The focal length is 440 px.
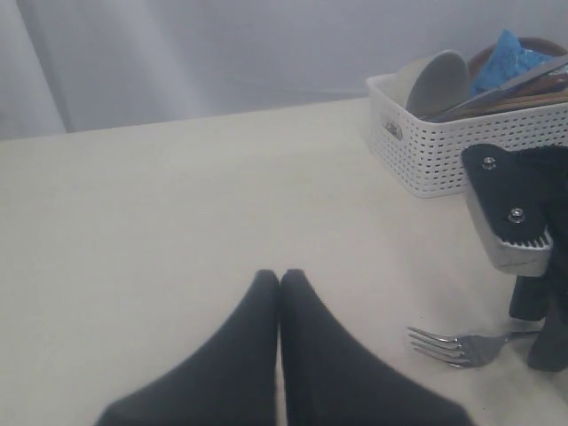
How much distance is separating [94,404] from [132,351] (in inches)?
1.66

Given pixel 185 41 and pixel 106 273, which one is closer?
pixel 106 273

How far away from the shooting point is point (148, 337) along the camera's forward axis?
340mm

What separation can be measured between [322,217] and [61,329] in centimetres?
25.3

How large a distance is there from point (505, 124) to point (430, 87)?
0.084m

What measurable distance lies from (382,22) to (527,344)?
536 millimetres

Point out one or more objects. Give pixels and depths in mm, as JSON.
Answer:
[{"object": "pale grey backdrop", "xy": [223, 54], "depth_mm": 710}]

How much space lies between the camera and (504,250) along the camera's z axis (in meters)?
0.185

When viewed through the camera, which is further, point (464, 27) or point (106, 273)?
point (464, 27)

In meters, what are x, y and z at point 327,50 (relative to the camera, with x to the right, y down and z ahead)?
(0.074, -0.233, 0.714)

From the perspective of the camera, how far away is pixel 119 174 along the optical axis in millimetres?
552

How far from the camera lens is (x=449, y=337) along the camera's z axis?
31.5 cm

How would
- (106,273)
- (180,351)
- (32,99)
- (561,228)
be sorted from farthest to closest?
(32,99)
(106,273)
(180,351)
(561,228)

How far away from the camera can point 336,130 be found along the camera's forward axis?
62.2 centimetres

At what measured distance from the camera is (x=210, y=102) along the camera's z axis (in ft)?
2.483

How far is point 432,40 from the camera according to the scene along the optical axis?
0.724m

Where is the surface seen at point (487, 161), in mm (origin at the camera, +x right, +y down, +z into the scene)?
(100, -15, 214)

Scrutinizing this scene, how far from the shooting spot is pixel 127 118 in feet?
2.492
